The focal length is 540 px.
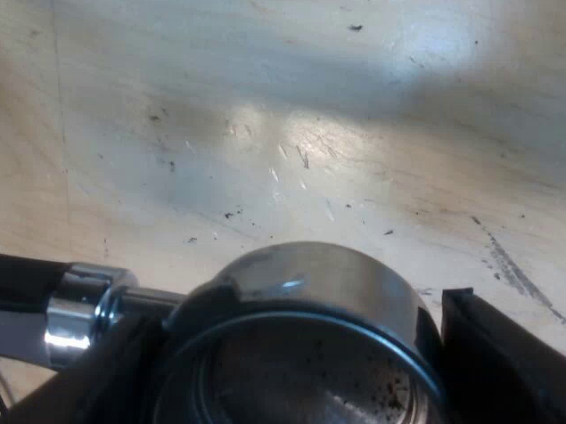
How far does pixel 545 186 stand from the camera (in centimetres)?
20.4

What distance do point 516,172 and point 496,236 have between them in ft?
0.089

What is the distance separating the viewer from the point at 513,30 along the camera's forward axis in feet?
0.625

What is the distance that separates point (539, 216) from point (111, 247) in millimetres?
211

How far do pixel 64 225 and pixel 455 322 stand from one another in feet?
0.829

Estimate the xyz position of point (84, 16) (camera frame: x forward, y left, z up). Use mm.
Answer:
(253, 90, 89)

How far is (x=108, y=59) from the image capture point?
0.840 ft

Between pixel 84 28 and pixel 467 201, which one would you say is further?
pixel 84 28

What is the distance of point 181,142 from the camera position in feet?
0.843

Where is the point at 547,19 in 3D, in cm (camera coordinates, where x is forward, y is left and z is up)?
(18.5, -9.0, 6.5)

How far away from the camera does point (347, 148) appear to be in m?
0.228

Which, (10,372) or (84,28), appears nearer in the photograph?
(84,28)

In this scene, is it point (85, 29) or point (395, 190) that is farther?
point (85, 29)

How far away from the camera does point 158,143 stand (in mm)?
262

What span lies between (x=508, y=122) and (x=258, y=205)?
0.112 metres

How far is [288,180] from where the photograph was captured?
0.243m

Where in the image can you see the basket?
(300, 291)

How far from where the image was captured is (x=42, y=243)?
31.5 centimetres
